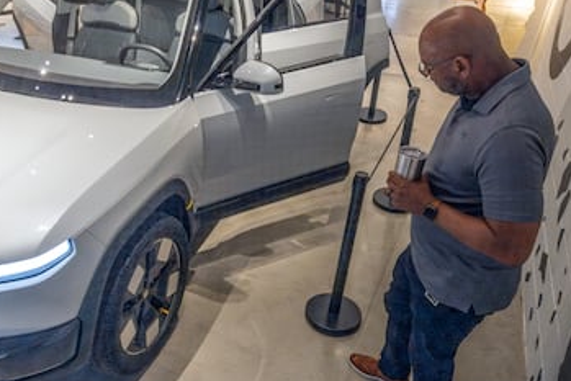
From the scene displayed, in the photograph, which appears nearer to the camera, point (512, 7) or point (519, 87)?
point (519, 87)

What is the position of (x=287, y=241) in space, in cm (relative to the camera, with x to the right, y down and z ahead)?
(0, 29, 323)

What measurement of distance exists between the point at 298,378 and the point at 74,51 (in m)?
1.83

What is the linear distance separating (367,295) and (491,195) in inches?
60.9

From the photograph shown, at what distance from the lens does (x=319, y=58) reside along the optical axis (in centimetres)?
285

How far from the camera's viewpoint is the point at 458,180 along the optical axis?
158cm

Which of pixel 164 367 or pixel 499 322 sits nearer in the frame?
pixel 164 367

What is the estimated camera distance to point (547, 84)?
382 centimetres

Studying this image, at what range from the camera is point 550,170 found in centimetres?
309

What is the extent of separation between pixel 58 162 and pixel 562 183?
228 centimetres

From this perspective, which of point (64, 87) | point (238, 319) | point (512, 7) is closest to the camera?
point (64, 87)

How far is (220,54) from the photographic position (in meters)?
2.53

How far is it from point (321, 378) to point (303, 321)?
34cm

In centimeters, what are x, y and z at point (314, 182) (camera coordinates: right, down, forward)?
(15, -4, 294)

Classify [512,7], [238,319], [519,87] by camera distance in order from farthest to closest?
[512,7] > [238,319] > [519,87]

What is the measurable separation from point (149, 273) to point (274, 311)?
0.78 metres

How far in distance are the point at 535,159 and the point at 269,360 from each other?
1470mm

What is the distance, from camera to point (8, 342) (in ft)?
5.37

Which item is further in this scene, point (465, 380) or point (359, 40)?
point (359, 40)

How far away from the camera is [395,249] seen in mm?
3273

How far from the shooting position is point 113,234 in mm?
1817

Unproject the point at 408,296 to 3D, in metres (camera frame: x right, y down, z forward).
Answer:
(0.44, 0.39, 2.10)

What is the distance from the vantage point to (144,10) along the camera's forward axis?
8.41 ft
